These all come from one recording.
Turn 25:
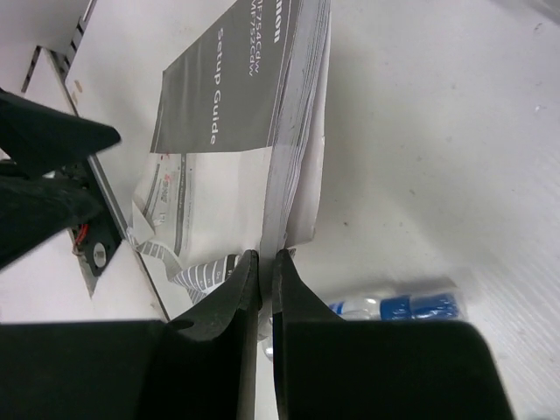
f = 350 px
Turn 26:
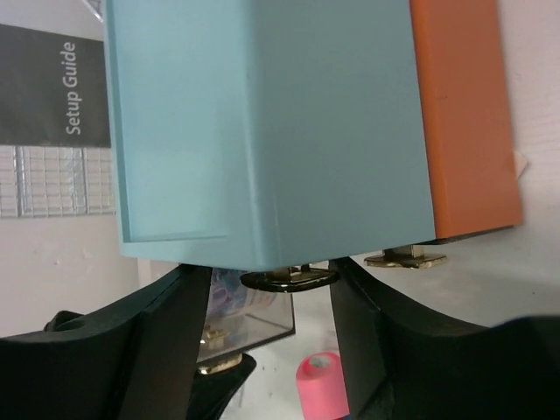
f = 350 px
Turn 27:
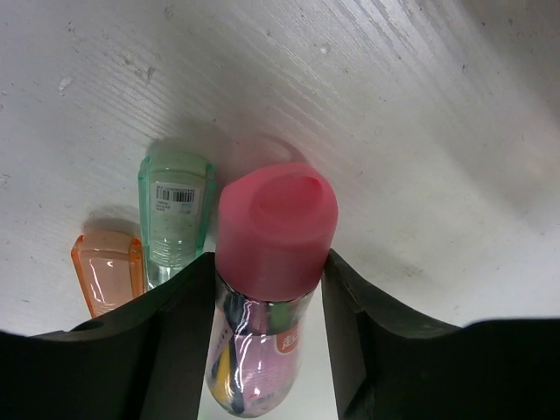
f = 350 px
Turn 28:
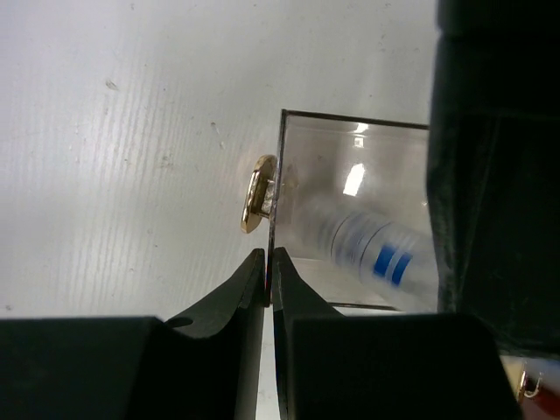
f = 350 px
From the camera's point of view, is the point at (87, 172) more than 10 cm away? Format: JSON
{"answer": true}
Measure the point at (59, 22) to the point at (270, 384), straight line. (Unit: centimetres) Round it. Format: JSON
{"answer_cm": 25}
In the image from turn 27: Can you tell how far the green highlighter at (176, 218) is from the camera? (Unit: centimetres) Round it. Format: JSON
{"answer_cm": 13}
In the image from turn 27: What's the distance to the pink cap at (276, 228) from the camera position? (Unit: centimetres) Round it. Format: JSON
{"answer_cm": 11}
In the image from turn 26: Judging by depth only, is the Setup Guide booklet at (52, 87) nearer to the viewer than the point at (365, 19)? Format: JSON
{"answer": false}
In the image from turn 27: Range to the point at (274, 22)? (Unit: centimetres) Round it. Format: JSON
{"answer_cm": 10}
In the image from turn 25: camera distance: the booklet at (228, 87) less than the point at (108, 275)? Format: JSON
{"answer": true}
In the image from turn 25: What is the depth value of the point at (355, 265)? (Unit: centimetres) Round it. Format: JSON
{"answer_cm": 23}
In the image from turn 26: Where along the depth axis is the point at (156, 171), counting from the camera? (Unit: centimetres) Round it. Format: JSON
{"answer_cm": 15}
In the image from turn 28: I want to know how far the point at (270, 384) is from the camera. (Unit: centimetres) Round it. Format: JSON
{"answer_cm": 22}
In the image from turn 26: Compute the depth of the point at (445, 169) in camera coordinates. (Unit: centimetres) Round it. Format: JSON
{"answer_cm": 12}
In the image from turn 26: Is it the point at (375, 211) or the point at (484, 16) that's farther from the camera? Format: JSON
{"answer": "point at (484, 16)"}
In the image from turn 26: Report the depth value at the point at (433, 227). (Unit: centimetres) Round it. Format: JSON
{"answer_cm": 12}
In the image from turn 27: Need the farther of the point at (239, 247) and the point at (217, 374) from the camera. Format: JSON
{"answer": "point at (217, 374)"}
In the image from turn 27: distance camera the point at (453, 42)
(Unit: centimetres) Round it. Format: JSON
{"answer_cm": 11}
